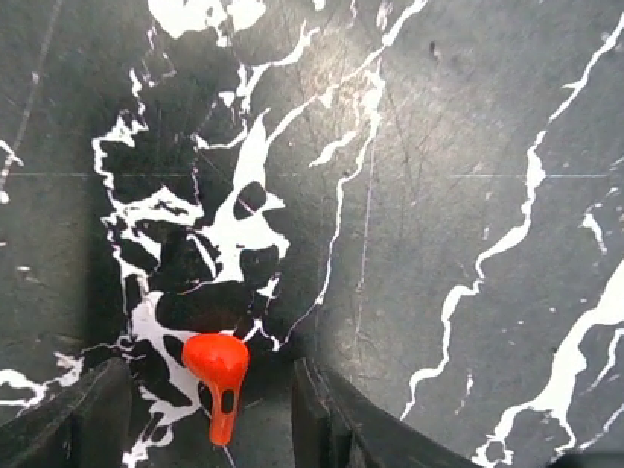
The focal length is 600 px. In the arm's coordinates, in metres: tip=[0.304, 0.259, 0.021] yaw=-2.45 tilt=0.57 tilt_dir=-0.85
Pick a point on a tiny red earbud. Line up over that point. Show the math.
Tiny red earbud: at (216, 357)
Spot straight below the gripper: (210, 369)
Offset right in the picture ≈ 0.002 m
Offset up in the picture ≈ 0.004 m
Picture right, in the arm's axes = (cos(yaw), sin(yaw)) = (cos(-2.45), sin(-2.45)) = (-0.770, -0.638)
Picture up, in the arm's axes = (-sin(yaw), cos(yaw)) = (0.638, -0.770)
Move = offset right · picture right + offset up · picture up = 0.002 · (-0.770, -0.638) + 0.004 · (0.638, -0.770) = (0.001, -0.004) m
Goal = tip + move = (0.304, 0.259) + (0.001, -0.004) = (0.305, 0.255) m
Length of the move = √(0.001² + (-0.004)²) = 0.004 m
Lined up before the move (within 0.02 m)? 0.004 < 0.02, so yes
